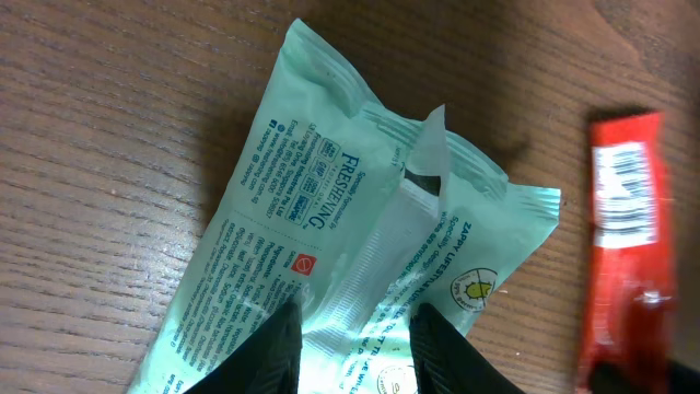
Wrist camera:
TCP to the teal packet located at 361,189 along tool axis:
10 millimetres
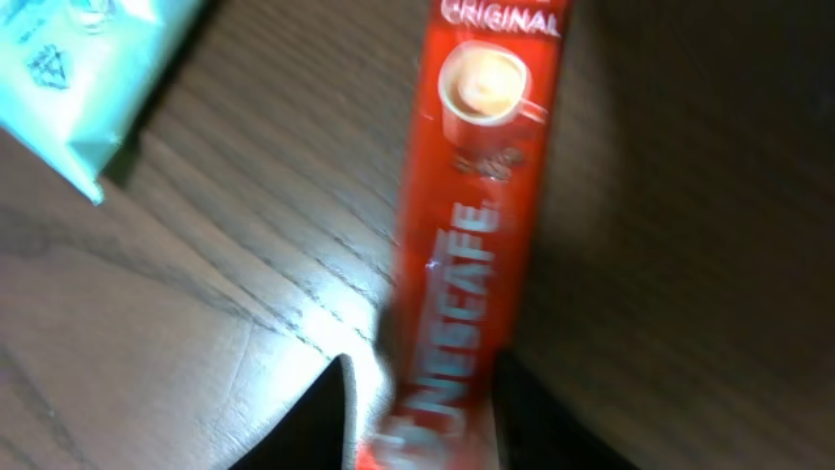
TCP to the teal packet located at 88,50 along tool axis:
28 millimetres
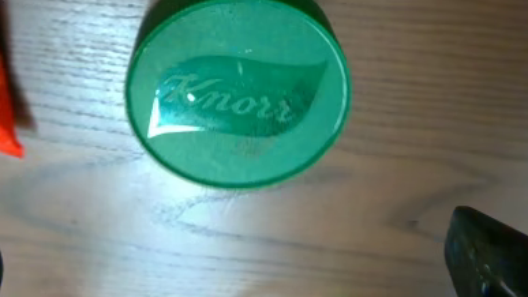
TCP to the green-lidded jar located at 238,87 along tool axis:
41 millimetres
